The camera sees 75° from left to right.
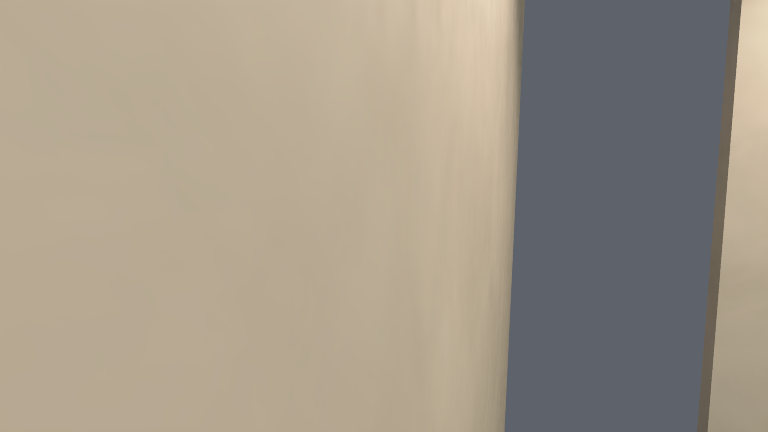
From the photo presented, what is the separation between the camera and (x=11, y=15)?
0.229 feet

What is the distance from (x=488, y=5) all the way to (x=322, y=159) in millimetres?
575

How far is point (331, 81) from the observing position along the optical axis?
0.178m

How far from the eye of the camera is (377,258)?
0.241 m

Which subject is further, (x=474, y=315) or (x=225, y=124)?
(x=474, y=315)

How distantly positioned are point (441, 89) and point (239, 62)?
27.1 centimetres

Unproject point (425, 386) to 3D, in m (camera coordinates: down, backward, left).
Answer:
(0.128, -0.371, -0.031)

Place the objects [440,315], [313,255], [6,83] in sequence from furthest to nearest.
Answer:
[440,315] → [313,255] → [6,83]

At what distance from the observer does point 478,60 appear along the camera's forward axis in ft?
1.920

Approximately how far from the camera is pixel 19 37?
71 mm

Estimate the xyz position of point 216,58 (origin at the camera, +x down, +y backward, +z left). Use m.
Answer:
(-0.036, -0.114, 0.039)

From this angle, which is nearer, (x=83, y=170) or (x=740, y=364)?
(x=83, y=170)

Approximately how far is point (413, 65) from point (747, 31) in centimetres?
172.4

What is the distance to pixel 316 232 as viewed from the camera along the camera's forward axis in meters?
0.171

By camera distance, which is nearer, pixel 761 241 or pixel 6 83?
pixel 6 83

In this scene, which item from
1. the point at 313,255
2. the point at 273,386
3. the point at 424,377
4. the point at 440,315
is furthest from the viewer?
the point at 440,315

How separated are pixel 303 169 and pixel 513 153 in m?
1.476

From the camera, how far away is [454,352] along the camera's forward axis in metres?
0.511

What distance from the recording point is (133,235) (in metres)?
0.093

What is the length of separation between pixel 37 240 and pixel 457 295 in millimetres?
462

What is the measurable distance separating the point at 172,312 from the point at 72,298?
25 millimetres

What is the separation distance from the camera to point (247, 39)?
126 mm

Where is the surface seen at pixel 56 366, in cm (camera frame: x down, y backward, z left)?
(2.4, -7.9, 5.2)
